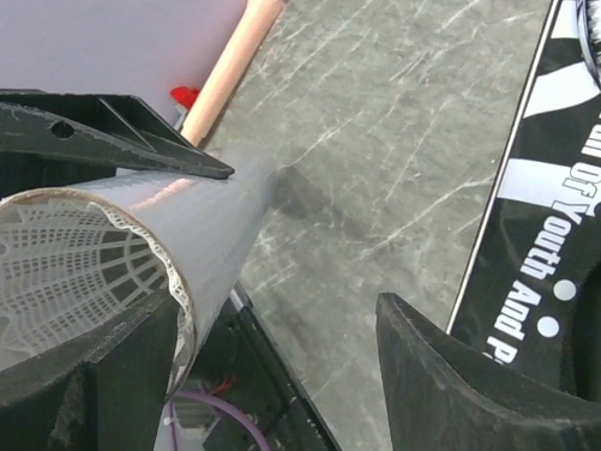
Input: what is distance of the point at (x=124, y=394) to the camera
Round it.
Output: about 10cm
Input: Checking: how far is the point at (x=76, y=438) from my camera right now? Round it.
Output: about 8cm
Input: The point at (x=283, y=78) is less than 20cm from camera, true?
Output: no
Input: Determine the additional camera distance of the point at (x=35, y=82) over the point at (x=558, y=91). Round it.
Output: about 22cm
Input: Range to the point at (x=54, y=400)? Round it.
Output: about 7cm
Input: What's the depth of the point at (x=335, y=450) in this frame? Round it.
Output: about 42cm
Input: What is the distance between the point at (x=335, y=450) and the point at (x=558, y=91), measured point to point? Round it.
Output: about 31cm
